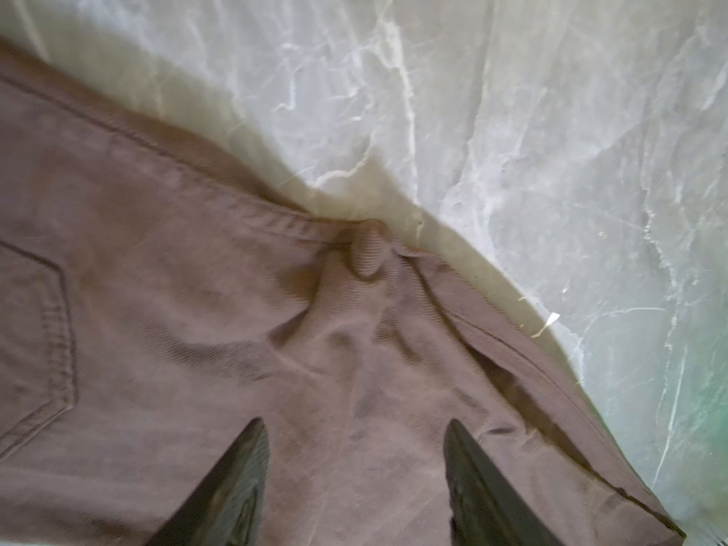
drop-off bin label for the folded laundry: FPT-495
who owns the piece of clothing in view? can't tell from the photo
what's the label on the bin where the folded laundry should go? FPT-495
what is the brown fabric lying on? a pale, veined marble-look surface
When you look at this photo, can you tell me which of the two, the marble tabletop located at [573, 142] or the long pants located at [148, 307], is positioned farther away from the camera that took it? Tell me briefly. The marble tabletop is the farther one.
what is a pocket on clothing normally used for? it's for carrying small things like keys or a phone.
Quick one: the surface at [130, 159] nearer the lens than the surface at [468, 351]? Write 1 for yes and 0 for no. 1
